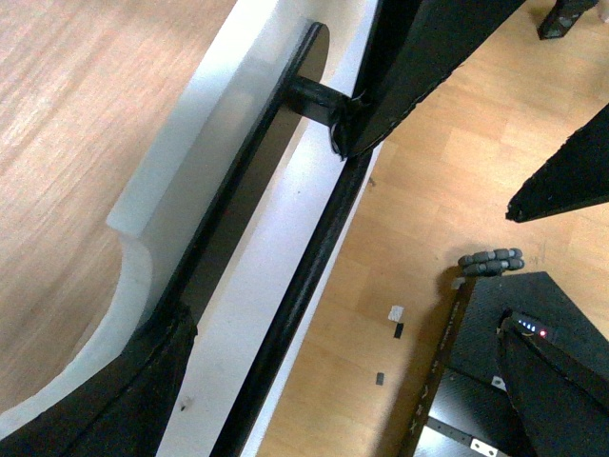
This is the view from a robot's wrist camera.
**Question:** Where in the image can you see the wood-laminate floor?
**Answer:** (448, 208)

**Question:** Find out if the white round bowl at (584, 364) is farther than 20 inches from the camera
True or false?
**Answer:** White round bowl not visible

